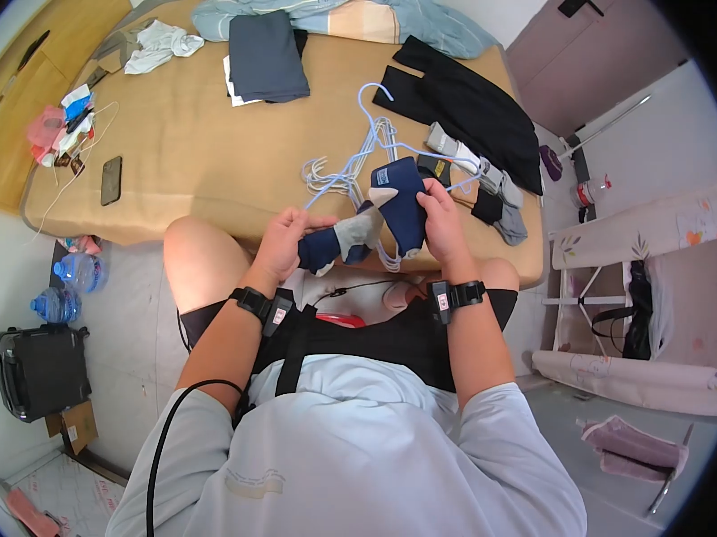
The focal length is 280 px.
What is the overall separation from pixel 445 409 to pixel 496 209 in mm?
525

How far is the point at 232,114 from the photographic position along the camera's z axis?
23.80 inches

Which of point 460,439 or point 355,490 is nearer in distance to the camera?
point 355,490

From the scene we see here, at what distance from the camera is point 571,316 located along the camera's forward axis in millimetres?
1027

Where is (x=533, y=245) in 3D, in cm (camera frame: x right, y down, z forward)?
(53.0, -7.2, 70.5)

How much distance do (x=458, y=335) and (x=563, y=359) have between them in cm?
87.4

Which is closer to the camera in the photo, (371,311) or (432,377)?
(432,377)

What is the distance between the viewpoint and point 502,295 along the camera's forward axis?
56.0 centimetres

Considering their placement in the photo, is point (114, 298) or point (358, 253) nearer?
point (358, 253)

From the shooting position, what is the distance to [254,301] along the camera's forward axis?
40.5 cm

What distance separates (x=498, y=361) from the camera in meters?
0.379

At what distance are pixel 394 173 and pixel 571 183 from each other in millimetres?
1584

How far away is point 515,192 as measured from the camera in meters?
0.699

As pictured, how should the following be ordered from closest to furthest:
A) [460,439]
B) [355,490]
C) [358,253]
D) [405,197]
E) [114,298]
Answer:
[355,490] → [460,439] → [405,197] → [358,253] → [114,298]

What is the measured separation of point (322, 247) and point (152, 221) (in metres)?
0.470

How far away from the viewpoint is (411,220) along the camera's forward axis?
431mm

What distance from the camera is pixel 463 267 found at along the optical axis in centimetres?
41.3

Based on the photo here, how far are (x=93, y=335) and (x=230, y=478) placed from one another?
1.180 metres

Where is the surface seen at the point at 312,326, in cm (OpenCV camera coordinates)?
(-8.8, 11.0, 51.2)

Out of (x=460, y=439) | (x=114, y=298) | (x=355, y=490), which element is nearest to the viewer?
(x=355, y=490)

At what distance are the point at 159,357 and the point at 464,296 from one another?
1093 mm

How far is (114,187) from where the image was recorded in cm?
49.7

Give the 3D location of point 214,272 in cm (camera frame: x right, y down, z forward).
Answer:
(-25.5, 0.6, 44.2)
